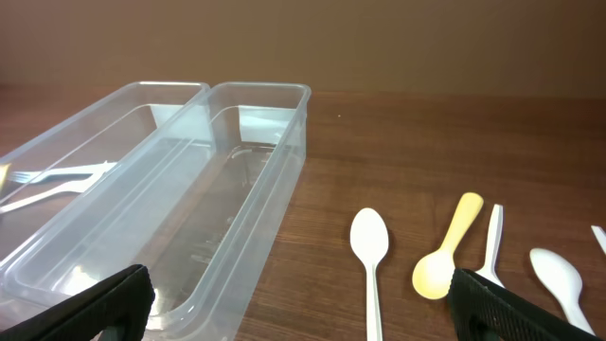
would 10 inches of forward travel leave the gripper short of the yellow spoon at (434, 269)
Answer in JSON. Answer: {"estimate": false}
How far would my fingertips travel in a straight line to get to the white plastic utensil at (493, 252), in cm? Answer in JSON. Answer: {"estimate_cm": 26.7}
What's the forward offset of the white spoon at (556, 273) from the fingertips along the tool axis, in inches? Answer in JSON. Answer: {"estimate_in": 5.2}
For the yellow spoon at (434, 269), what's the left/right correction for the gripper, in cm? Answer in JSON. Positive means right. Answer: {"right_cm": 11.4}
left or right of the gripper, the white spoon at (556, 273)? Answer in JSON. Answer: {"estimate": "right"}
